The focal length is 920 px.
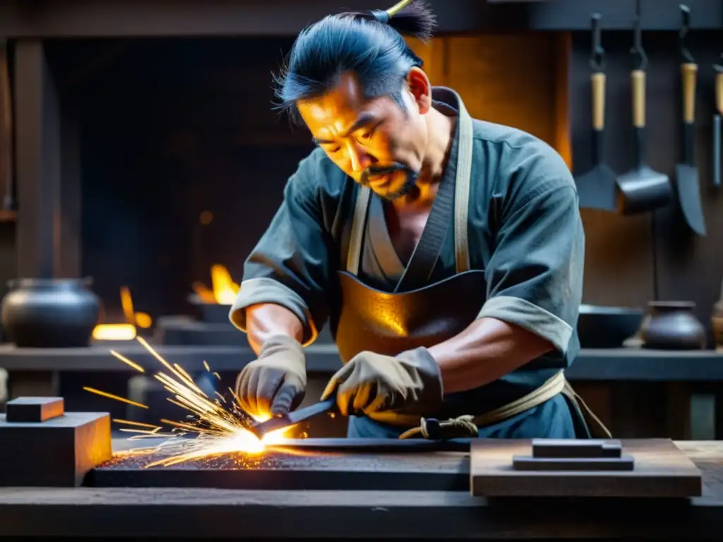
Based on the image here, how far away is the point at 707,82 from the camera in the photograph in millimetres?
4496

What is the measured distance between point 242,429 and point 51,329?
2.53 meters

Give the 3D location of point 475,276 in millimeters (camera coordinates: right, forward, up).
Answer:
(286, 2311, -13)

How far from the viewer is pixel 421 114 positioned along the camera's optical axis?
2.30 m

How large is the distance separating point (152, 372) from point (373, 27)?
277cm

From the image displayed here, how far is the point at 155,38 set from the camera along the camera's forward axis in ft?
15.3

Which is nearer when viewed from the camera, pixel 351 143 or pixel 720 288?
pixel 351 143

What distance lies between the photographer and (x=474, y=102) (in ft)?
16.5

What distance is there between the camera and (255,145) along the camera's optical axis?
734 centimetres

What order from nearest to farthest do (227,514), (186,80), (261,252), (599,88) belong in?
(227,514)
(261,252)
(599,88)
(186,80)

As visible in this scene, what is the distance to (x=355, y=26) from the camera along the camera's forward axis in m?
2.18

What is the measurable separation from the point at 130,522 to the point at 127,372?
3.07m

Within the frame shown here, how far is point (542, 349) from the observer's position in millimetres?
2148

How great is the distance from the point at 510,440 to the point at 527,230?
1.64 feet

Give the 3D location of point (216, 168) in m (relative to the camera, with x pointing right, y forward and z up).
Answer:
(-1.17, 7.41, 0.82)

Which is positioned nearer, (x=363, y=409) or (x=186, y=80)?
(x=363, y=409)

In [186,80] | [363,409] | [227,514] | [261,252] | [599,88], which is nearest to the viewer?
[227,514]

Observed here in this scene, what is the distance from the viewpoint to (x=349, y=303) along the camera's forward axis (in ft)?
8.13

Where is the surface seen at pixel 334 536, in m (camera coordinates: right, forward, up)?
(-0.05, 1.66, -0.48)

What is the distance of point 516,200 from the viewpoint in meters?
2.24

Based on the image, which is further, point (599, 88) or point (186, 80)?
point (186, 80)

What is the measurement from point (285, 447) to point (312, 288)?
1.69ft

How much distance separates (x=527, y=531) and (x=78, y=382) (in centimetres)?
357
